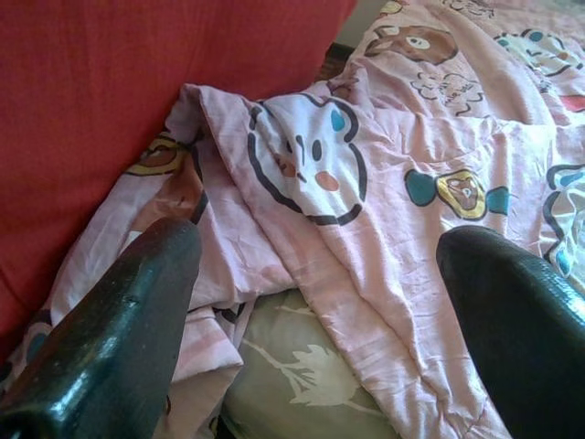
- direct distance the surface at column 453, row 192–the surface at column 24, row 248: 0.442 metres
- larger camera distance the surface at column 46, row 248 or the surface at column 382, row 90: the surface at column 382, row 90
- 3D distance between the surface at column 260, row 91 and the surface at column 145, row 301: 0.477 metres
- the surface at column 337, row 249 camera range: 0.373 metres
- the surface at column 145, row 301 depth estimate: 0.066 metres
- measured distance the surface at column 46, row 248 to the surface at column 337, row 249: 0.267 metres
- how much farther the surface at column 453, row 192 is than the surface at column 24, row 248: 0.151 metres
